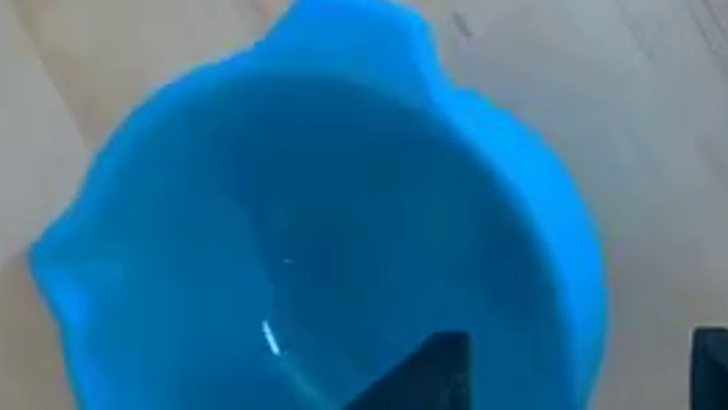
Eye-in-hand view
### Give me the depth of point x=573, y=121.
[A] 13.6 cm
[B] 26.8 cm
A

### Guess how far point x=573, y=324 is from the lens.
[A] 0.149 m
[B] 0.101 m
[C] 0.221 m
B

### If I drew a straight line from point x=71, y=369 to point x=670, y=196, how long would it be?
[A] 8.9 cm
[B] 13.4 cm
A

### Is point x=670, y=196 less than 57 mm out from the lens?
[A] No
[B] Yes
A

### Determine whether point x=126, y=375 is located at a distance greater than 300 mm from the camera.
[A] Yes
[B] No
B

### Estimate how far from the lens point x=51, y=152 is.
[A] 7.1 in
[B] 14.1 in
A

